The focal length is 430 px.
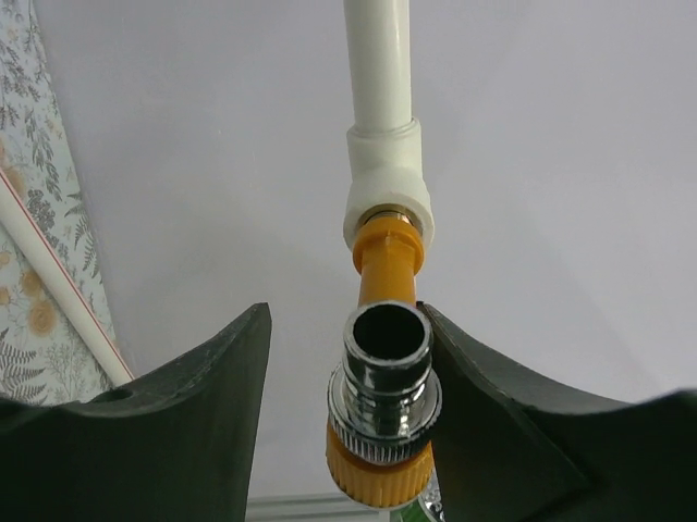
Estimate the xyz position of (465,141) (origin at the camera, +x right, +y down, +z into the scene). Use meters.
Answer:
(0.150, -0.153, 0.538)

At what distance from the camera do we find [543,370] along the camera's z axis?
0.62 meters

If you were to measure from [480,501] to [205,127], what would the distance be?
55.0cm

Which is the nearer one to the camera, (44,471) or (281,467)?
(44,471)

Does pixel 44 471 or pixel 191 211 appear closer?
pixel 44 471

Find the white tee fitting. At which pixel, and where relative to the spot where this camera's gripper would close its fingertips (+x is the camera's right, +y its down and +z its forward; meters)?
[387, 179], offset (0.019, -0.052, 0.029)

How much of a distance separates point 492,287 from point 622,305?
0.18 meters

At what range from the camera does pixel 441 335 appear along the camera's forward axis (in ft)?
0.36

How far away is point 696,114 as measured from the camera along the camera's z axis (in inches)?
20.44

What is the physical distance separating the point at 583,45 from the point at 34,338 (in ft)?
2.33

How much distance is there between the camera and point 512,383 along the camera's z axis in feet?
0.26

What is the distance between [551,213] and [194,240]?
478 mm

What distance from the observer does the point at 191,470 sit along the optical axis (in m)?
0.07

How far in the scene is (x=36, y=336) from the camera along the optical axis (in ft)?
1.51

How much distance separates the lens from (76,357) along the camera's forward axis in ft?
1.70

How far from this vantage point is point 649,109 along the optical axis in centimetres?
52.0

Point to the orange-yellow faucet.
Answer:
(383, 392)

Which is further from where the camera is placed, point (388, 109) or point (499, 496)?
point (388, 109)

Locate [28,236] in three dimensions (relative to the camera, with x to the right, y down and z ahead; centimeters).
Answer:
(-34.4, -2.8, 45.7)
